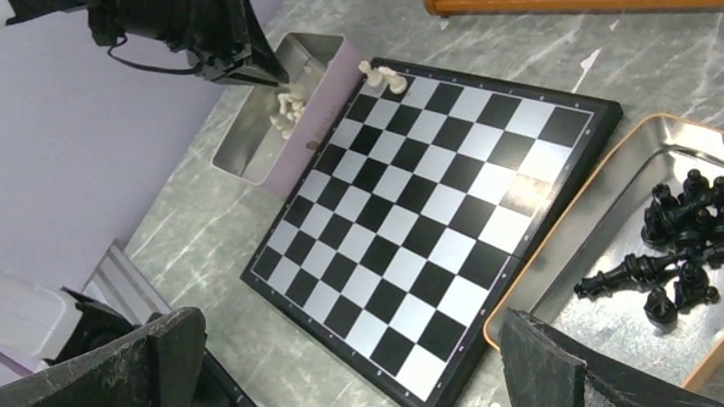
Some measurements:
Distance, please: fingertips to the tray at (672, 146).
around 325 millimetres
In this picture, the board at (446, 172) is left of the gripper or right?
right
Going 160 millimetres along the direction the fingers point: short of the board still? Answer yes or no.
yes
